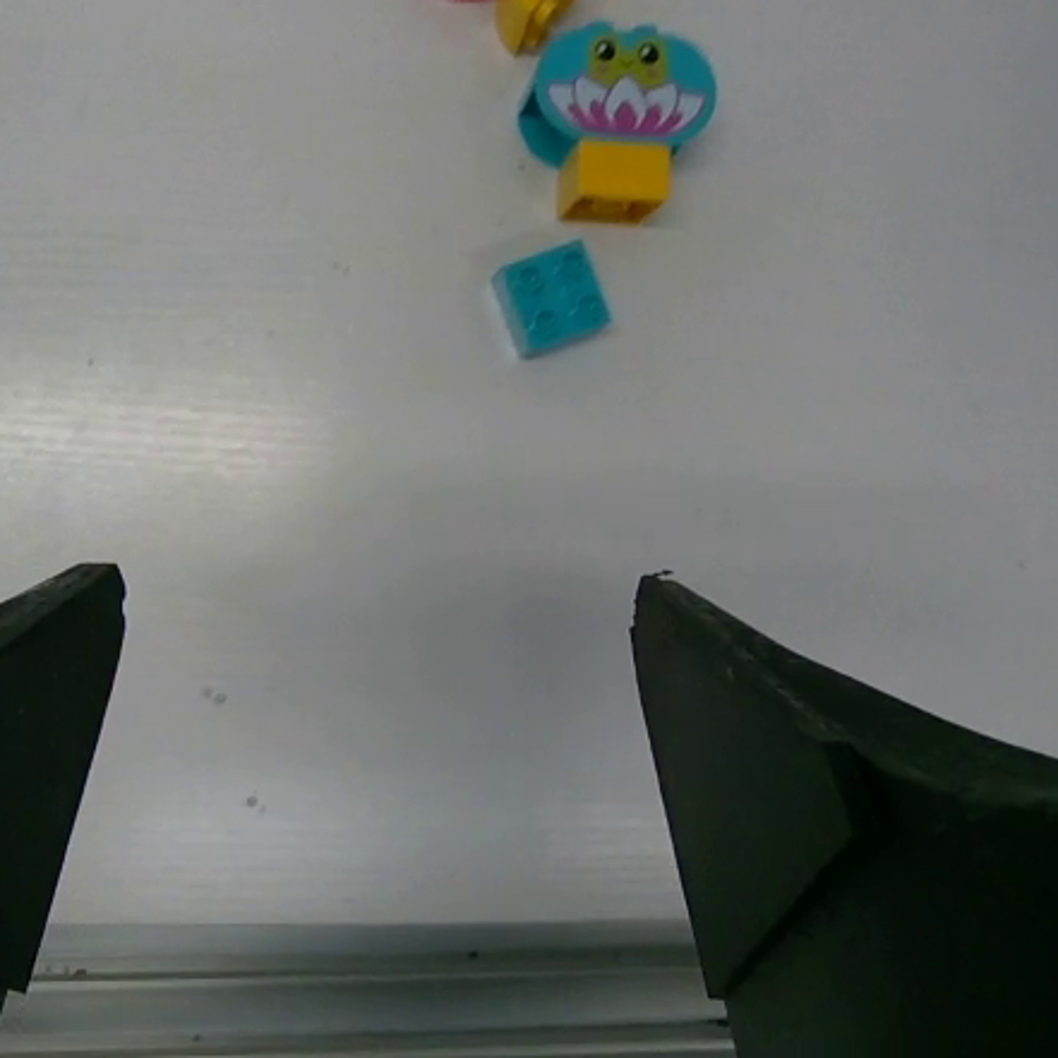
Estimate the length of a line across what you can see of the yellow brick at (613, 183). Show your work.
Actual size ≈ 2.8 cm
Edges: (611, 220), (617, 141)
Size in pixels = √((617 - 611)² + (220 - 141)²) = 79 px
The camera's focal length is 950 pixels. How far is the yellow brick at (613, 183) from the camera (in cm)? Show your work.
Distance = focal length · actual size / size in pixels = 950 · 2.8 / 79 = 33.7 cm
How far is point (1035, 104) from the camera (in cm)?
36.4
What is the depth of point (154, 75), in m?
0.336
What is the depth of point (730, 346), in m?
0.353
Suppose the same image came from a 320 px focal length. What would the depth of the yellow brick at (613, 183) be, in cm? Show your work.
Distance = focal length · actual size / size in pixels = 320 · 2.8 / 79 = 11.3 cm
